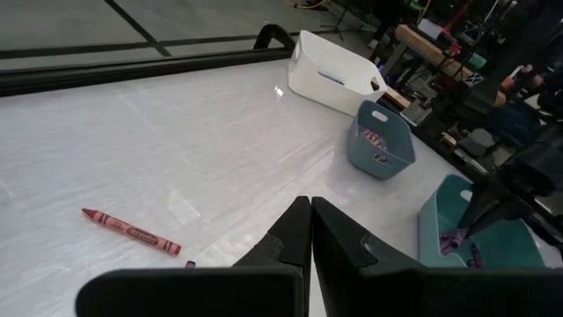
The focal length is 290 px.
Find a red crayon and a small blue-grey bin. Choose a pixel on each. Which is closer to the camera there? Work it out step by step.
Red crayon: pixel (102, 218), depth ≈ 25.7 cm
Small blue-grey bin: pixel (380, 162), depth ≈ 48.1 cm
Compare the depths: 25.7 < 48.1
Answer: red crayon
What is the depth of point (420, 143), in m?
0.692
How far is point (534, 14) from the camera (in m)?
0.522
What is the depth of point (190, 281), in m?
0.036
